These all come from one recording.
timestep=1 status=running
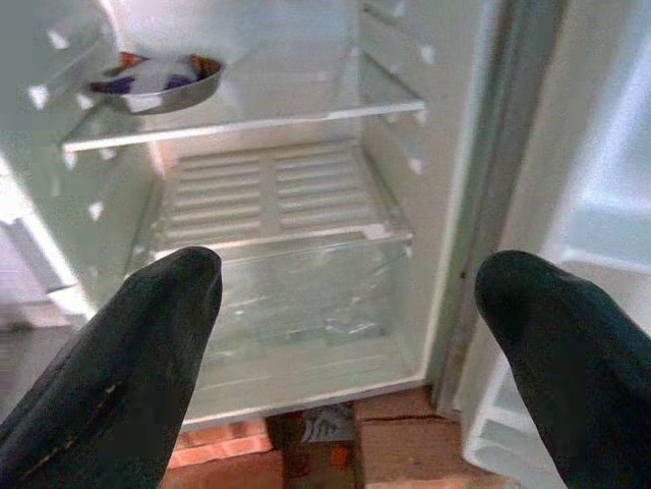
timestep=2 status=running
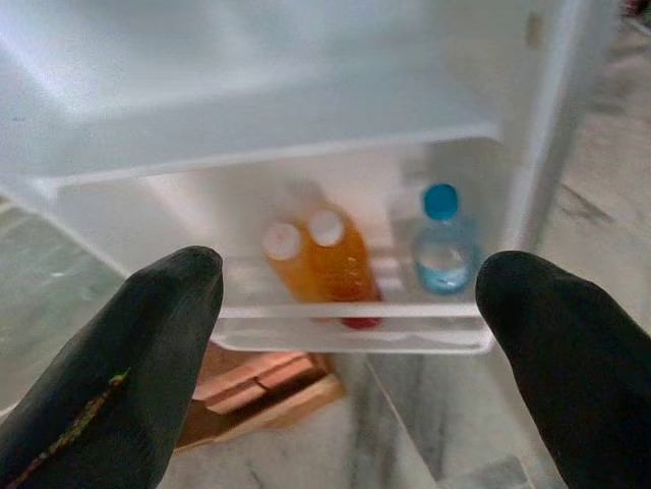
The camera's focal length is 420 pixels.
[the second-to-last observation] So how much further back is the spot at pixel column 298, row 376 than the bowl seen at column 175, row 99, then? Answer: Around 210 millimeters, I think.
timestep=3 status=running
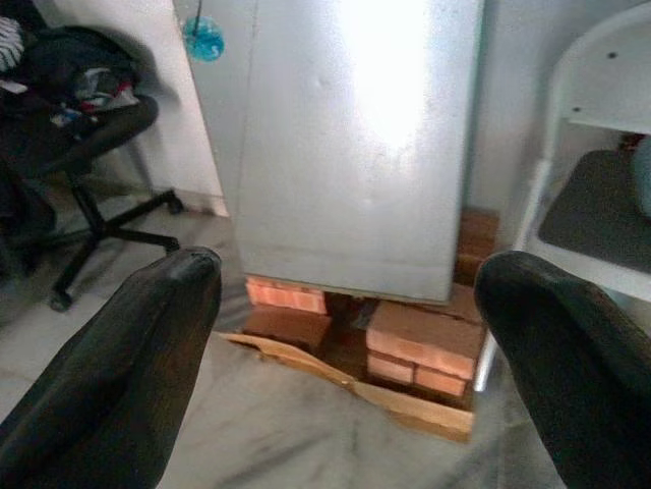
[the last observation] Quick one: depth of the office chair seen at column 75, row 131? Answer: The depth is 1022 millimeters.
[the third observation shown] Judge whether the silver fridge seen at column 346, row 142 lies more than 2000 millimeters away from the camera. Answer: No.
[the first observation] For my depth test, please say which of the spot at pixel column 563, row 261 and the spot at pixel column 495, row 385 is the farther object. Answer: I'd go with the spot at pixel column 495, row 385.
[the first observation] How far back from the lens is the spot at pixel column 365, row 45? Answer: Close to 578 millimeters.
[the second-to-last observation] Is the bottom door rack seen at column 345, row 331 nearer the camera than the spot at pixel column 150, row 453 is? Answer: No.
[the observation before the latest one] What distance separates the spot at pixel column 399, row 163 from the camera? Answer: That's 353 millimeters.
